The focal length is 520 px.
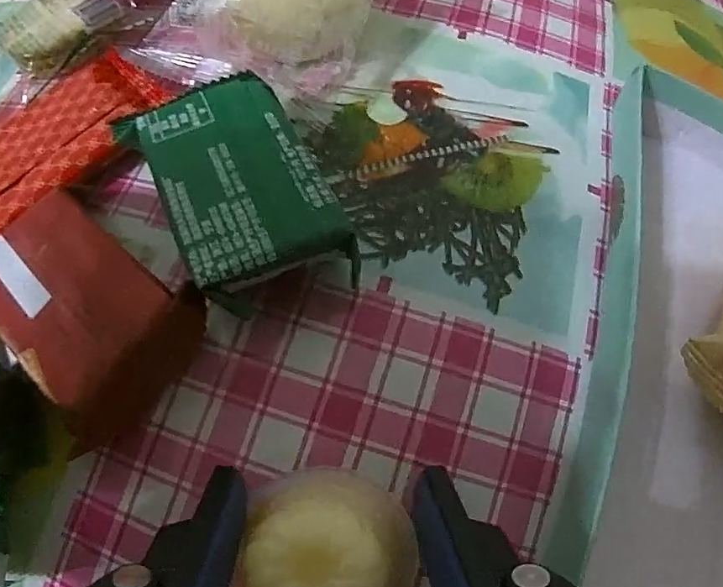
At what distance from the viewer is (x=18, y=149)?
15.1 cm

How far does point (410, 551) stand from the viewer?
10.7 centimetres

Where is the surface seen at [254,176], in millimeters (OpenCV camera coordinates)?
(-27, -30, 129)

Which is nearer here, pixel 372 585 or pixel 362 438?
pixel 372 585

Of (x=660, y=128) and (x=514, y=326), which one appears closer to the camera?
(x=514, y=326)

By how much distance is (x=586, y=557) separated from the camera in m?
0.092

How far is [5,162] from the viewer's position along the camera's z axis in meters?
0.148

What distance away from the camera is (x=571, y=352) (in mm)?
140

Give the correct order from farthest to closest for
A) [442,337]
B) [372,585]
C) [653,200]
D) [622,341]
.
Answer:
[653,200], [442,337], [622,341], [372,585]

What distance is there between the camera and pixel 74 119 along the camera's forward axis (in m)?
0.154

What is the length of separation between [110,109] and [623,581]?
0.714ft

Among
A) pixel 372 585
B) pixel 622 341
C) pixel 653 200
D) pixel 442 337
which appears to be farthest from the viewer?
pixel 653 200

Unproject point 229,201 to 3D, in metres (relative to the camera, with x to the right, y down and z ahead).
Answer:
(-0.033, -0.024, 0.125)

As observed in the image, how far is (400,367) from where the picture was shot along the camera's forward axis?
13.7cm

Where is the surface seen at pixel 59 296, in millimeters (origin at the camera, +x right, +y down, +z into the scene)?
(-76, -1, 115)

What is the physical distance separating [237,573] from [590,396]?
10.2 cm

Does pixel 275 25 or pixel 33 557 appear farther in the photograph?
pixel 275 25

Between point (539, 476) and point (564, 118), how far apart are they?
0.129 meters

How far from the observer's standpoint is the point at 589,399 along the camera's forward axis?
0.437ft

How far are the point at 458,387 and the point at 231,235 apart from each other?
7.1 cm

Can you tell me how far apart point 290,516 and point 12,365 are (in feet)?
0.281

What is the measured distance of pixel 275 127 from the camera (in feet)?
0.450

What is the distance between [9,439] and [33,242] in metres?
0.054
